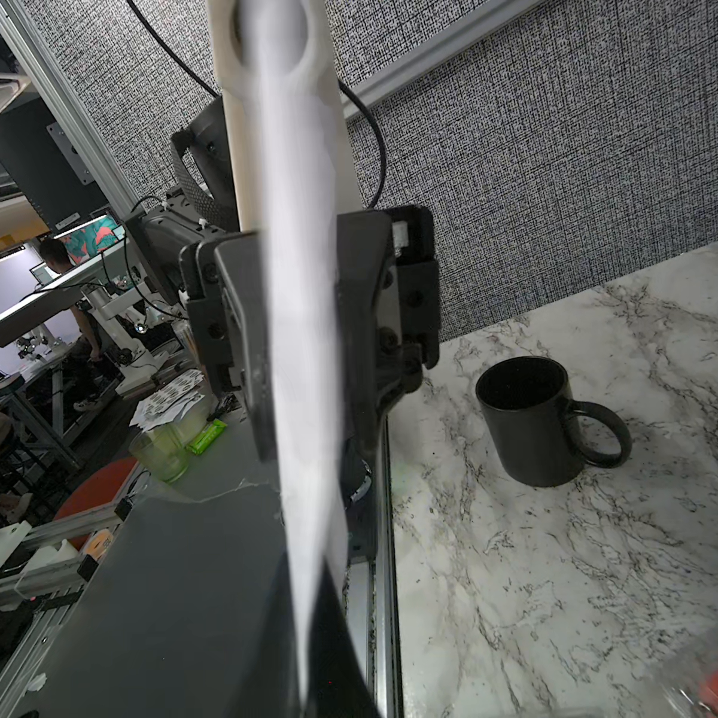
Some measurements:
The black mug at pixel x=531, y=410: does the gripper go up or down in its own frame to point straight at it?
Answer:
down
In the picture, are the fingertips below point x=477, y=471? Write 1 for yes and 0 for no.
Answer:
1
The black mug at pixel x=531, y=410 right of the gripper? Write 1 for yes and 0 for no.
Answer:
1
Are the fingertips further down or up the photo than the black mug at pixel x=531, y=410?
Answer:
down
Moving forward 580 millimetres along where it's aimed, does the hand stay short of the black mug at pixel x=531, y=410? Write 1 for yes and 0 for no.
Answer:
0
